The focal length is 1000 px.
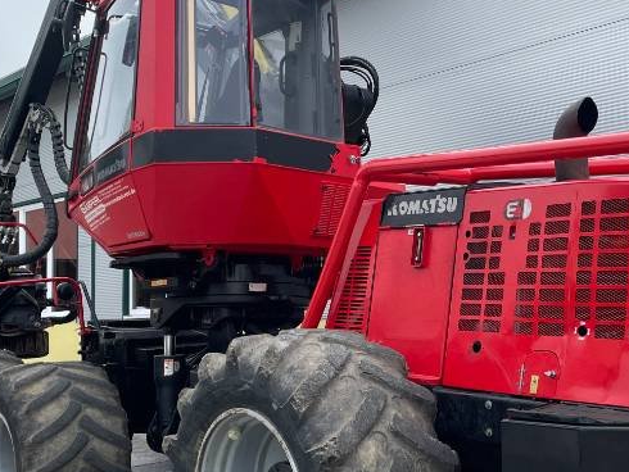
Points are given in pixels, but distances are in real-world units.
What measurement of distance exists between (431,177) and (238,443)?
1.46 m

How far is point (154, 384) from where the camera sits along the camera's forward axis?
6.17 m

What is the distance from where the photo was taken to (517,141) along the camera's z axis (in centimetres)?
787

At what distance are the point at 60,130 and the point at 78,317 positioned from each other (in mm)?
1323

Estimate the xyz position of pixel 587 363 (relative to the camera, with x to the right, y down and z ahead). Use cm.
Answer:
(94, 44, 338)

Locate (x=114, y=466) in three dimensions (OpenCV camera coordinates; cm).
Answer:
(-107, 124, 541)

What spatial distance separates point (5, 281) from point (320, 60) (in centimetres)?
334

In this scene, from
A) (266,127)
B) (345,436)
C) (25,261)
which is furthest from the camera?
(25,261)

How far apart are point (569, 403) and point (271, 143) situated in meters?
2.39

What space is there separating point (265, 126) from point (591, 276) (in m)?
2.31

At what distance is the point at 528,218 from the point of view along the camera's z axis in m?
3.68

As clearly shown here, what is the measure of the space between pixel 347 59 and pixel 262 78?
1.12 metres

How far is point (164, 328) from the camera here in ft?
19.5

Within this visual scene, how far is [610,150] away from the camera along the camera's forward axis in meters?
3.25

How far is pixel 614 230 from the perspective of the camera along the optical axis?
3418mm

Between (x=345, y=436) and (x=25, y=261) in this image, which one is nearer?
(x=345, y=436)

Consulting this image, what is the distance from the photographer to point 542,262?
3.59 m

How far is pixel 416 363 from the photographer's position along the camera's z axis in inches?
157

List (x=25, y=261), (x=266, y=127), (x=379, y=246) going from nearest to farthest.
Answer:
(x=379, y=246)
(x=266, y=127)
(x=25, y=261)

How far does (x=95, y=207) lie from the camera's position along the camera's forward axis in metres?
6.15

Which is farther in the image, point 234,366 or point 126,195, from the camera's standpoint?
point 126,195

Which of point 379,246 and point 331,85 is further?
point 331,85

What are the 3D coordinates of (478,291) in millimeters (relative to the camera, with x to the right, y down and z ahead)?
(626, 213, 3777)
